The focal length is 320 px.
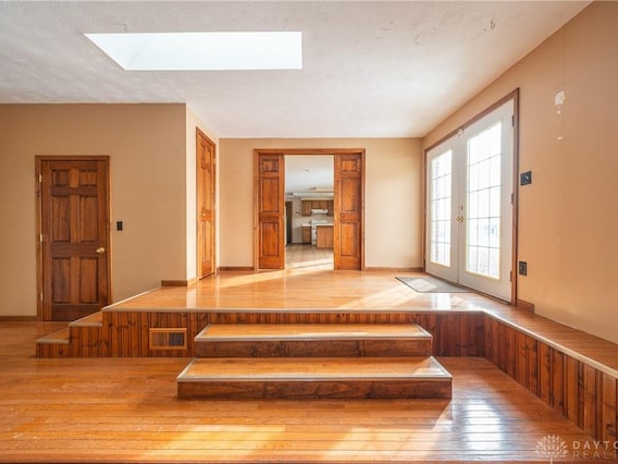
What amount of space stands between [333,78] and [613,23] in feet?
6.91

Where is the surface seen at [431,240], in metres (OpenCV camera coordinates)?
(2.03, 0.13, 5.27)

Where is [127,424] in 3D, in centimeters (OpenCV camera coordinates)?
(-109, 116, 191)

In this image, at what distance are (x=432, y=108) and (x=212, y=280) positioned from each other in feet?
12.5

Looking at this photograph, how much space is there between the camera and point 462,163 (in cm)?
409

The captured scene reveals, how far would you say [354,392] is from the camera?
7.30 feet

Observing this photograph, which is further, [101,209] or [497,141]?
[101,209]

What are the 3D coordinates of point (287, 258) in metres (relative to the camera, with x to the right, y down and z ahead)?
(-0.53, 0.66, 7.96)

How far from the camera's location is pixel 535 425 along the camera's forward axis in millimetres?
1901

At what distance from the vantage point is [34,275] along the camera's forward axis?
3.96 metres

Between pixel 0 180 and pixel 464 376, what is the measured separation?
5564 mm

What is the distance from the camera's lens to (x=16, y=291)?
156 inches

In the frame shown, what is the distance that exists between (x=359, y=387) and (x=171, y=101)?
381 cm

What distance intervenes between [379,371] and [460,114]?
3.46m

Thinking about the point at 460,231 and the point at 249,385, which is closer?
the point at 249,385

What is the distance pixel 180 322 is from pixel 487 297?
3167 mm

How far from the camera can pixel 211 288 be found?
3.98 metres

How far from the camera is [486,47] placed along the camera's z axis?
271 centimetres

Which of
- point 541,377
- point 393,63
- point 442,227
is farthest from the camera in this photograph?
point 442,227

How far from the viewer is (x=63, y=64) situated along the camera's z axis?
2998 mm

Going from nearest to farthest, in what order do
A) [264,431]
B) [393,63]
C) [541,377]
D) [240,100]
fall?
[264,431] < [541,377] < [393,63] < [240,100]

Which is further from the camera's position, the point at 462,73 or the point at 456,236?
the point at 456,236

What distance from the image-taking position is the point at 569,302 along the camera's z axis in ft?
7.89
